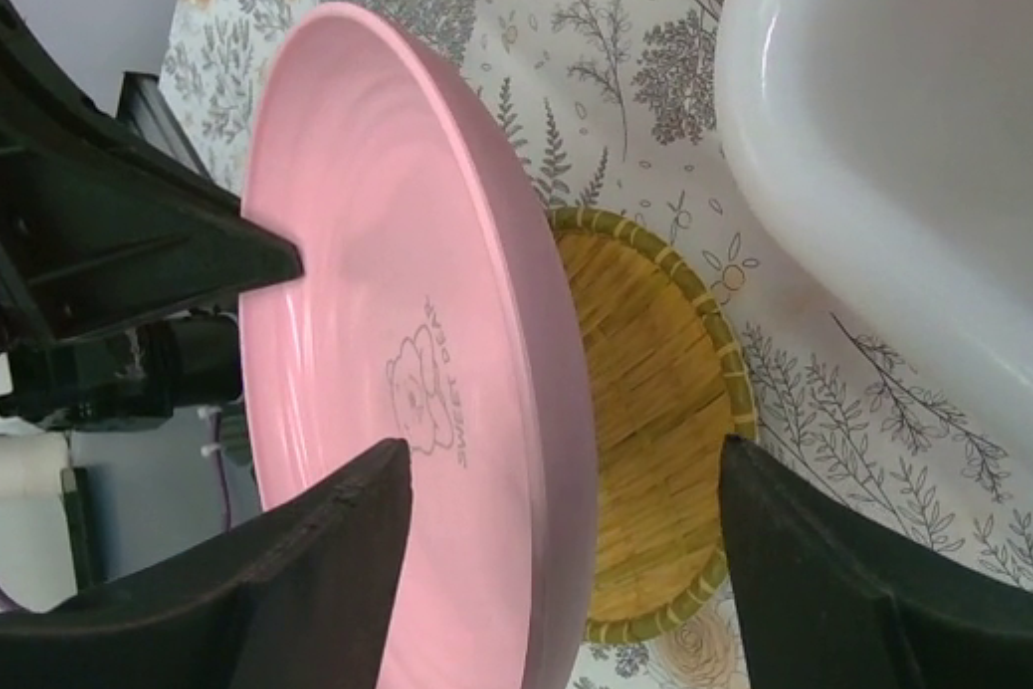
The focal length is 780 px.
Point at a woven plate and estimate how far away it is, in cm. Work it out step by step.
Pixel: (671, 385)
Endpoints: (646, 230), (680, 625)
Span in pixels = sqrt((680 - 646)^2 + (625 - 230)^2) = 396 px
Real span: about 14.6 cm
Depth = focal length * real span / span in pixels = 780 * 14.6 / 396 = 28.8 cm
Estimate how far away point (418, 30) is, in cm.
40.6
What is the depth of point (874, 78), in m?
0.14
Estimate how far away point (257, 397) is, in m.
0.28
